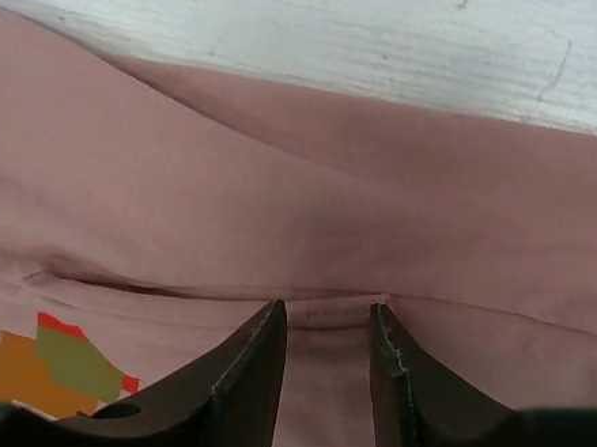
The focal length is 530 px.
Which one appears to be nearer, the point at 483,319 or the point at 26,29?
the point at 483,319

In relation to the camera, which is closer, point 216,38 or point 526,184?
point 526,184

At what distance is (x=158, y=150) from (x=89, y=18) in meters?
0.048

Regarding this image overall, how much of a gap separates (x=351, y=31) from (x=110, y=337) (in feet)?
0.408

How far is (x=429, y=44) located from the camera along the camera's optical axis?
0.150 meters

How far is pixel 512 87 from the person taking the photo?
0.146 metres

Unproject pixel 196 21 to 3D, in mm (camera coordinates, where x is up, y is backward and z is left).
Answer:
(60, -166, 30)

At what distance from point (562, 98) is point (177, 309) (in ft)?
0.426

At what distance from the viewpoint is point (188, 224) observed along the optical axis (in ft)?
0.547

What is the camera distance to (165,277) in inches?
6.75

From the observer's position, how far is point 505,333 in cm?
14.9

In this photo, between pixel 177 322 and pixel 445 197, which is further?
pixel 177 322

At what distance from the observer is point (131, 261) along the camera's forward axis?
0.173 m

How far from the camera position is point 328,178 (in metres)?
0.155

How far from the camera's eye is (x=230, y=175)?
16.2cm

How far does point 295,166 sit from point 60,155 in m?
0.076

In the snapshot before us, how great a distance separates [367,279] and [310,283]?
1.7cm

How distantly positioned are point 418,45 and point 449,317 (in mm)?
79

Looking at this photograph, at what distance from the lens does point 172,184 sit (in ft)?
0.547

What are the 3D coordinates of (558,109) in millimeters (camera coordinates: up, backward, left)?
(32, -143, -72)

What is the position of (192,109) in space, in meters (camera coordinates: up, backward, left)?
(0.034, -0.165, 0.031)
